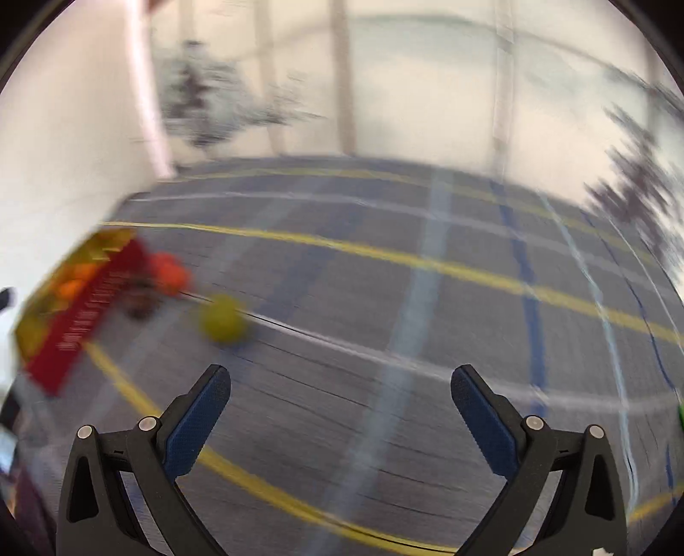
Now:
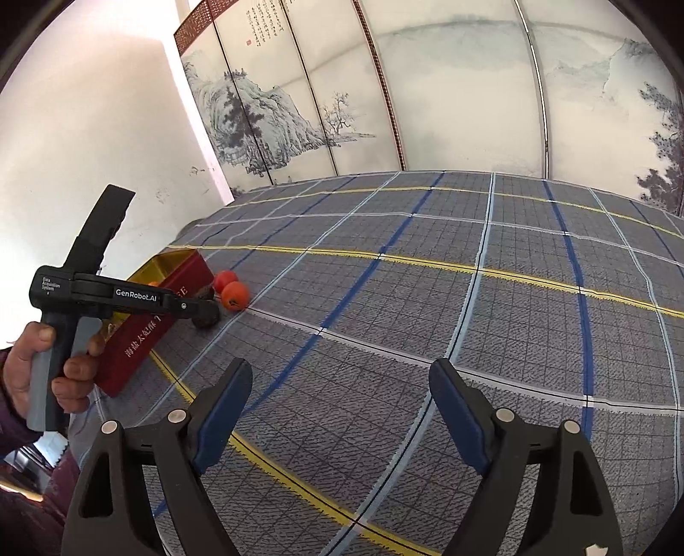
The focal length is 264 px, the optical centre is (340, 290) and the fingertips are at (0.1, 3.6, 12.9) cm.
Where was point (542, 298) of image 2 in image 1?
[493, 296]
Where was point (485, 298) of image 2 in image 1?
[438, 294]
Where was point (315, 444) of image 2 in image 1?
[273, 442]
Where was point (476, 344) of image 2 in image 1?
[429, 339]
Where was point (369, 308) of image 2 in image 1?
[320, 299]
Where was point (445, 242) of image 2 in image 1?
[397, 235]
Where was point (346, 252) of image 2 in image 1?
[295, 238]
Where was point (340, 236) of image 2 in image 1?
[288, 221]
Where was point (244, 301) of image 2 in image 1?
[189, 287]
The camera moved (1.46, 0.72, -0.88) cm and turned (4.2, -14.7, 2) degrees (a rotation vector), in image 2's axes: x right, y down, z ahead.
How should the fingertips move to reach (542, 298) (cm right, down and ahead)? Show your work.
Same point in image 1: (493, 296)
Lens distortion: too large to triangulate
Depth by eye ≈ 17.1 cm
Right of the camera ≈ 16.7 cm
Down from the camera ≈ 0.6 cm
From the fingertips = (right, down, depth) - fingertips = (16.7, 0.6, 17.1) - (0.1, 3.6, 12.9) = (16.6, -3.0, 4.2) cm
Between the fingers? no
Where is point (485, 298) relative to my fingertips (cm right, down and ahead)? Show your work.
Same point in image 1: (438, 294)
Lens distortion: too large to triangulate
Depth by eye ≈ 19.2 cm
Right of the camera ≈ 11.9 cm
Down from the camera ≈ 0.6 cm
From the fingertips = (right, down, depth) - fingertips = (11.9, 0.6, 19.2) - (0.1, 3.6, 12.9) = (11.8, -3.0, 6.3) cm
Between the fingers? no
